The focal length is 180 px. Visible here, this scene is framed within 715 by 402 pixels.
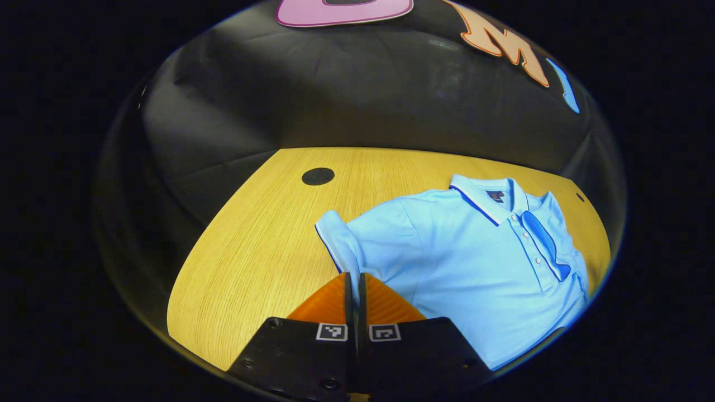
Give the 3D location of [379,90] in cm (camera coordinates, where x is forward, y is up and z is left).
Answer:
(26.7, 24.3, -4.1)

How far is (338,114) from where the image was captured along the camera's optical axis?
0.308 m

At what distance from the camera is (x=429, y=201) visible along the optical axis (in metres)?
0.226

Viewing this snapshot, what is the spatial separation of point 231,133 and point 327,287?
40.2cm

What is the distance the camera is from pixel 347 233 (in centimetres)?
17.3

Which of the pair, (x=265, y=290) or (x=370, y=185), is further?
(x=370, y=185)

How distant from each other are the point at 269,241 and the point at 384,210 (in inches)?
5.33

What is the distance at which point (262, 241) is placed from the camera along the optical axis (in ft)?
0.553

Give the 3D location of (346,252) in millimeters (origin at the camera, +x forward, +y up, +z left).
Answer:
(156, -48, 10)

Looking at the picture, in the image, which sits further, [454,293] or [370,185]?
[370,185]

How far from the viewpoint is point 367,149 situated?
36.3 centimetres

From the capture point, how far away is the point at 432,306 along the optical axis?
0.120 metres

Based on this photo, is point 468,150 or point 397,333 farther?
point 468,150

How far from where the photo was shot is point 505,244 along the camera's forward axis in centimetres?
16.4

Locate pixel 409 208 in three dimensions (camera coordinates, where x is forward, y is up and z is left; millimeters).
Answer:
(210, -5, -62)

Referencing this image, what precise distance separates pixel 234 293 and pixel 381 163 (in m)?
0.313

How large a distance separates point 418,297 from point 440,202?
150 mm

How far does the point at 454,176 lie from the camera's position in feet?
0.883

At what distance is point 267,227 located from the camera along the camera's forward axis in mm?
184

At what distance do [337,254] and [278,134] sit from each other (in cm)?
32.2

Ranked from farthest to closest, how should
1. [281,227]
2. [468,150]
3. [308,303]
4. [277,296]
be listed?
1. [468,150]
2. [281,227]
3. [277,296]
4. [308,303]

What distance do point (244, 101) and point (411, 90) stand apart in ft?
1.109

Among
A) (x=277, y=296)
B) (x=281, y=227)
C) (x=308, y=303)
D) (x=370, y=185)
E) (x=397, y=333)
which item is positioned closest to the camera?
(x=397, y=333)
